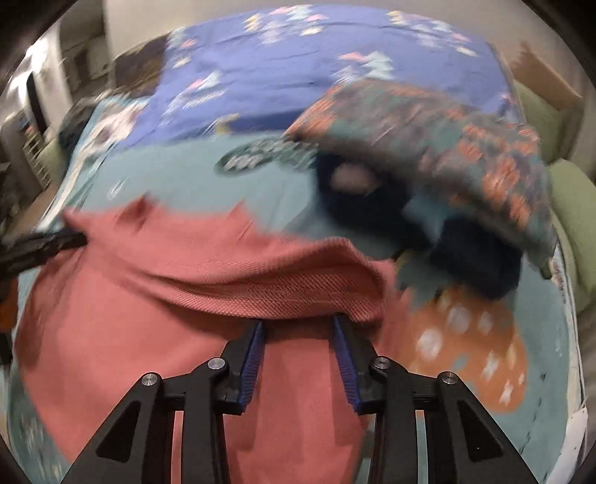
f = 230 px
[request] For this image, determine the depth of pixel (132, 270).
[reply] 5.9 inches
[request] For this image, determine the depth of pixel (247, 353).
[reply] 3.3 inches
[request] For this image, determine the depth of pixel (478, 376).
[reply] 4.3 inches
